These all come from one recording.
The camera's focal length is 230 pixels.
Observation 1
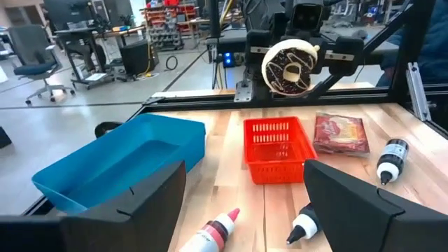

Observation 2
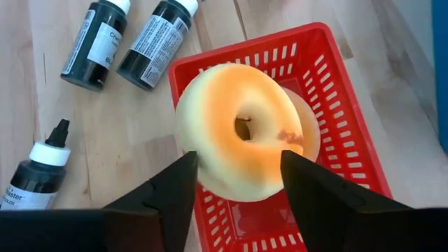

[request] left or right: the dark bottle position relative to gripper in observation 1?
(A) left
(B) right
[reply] (B)
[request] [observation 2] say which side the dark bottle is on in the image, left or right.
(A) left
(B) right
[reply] (A)
